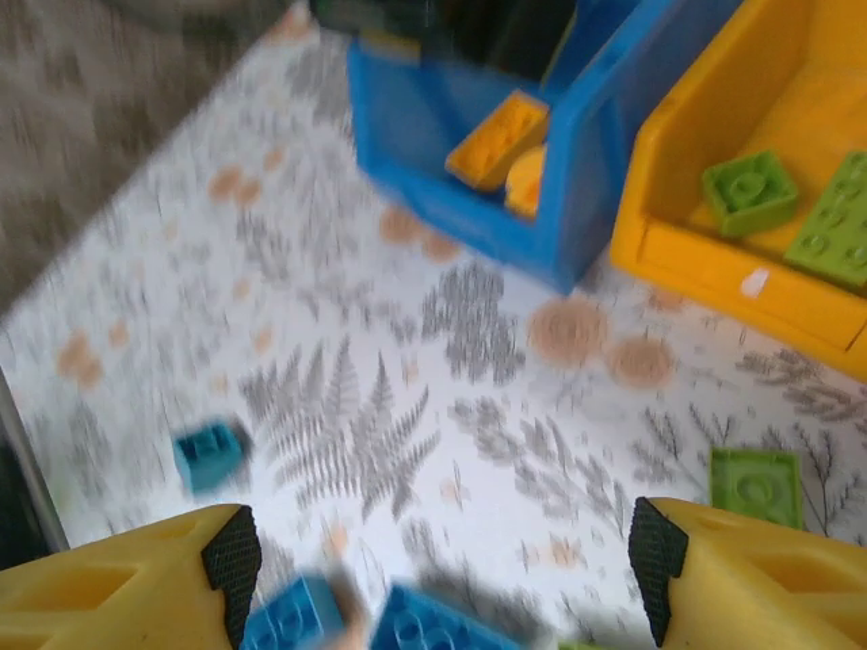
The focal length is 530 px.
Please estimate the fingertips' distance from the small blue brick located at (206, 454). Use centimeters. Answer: ~28 cm
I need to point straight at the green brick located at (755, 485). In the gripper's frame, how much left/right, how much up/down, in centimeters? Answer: right: 13 cm, down: 8 cm
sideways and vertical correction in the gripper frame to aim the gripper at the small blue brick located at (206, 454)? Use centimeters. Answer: left: 14 cm, down: 14 cm
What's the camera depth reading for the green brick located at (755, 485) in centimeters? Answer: ~21 cm
